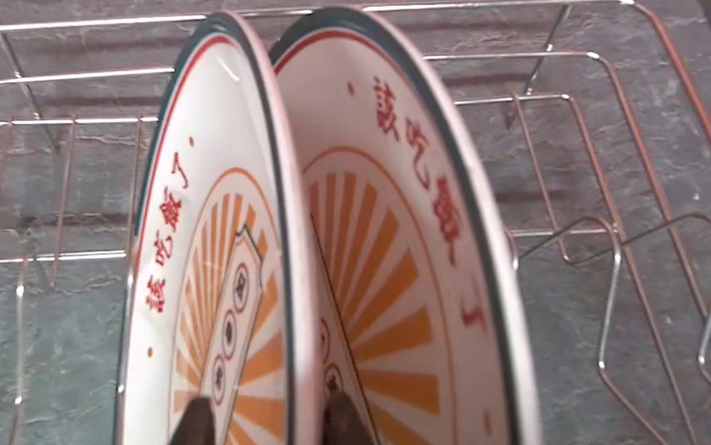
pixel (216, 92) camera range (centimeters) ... 15.9
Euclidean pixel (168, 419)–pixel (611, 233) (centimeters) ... 21.2
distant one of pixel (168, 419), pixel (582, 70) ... pixel (582, 70)
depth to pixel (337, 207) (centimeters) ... 15.1
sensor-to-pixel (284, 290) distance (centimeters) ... 8.8
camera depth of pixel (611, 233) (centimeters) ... 29.8
